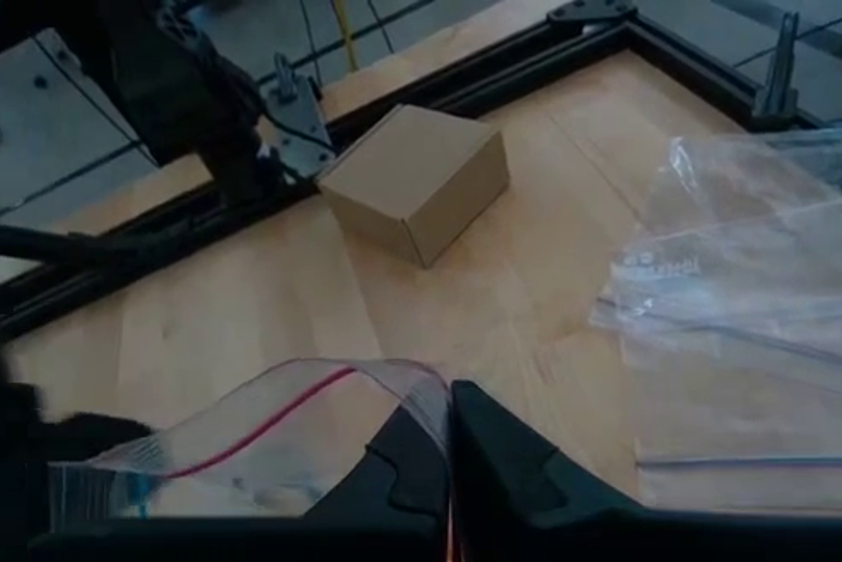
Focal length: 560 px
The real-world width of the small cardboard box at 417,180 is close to 13 centimeters.
